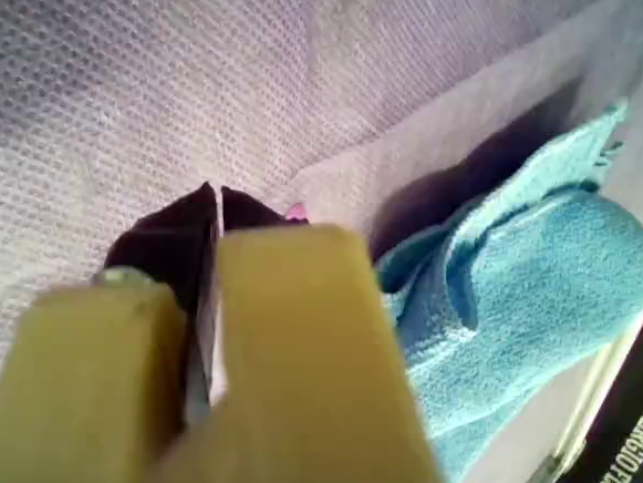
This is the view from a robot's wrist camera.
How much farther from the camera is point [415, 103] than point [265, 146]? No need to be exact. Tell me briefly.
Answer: Something like 28 mm.
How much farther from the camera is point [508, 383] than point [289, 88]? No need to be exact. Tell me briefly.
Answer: Something like 95 mm.
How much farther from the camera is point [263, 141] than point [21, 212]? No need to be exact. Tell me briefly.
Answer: Something like 26 mm.
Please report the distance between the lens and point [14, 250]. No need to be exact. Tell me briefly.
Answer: Maybe 84 mm.
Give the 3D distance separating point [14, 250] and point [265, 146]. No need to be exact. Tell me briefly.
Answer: approx 47 mm
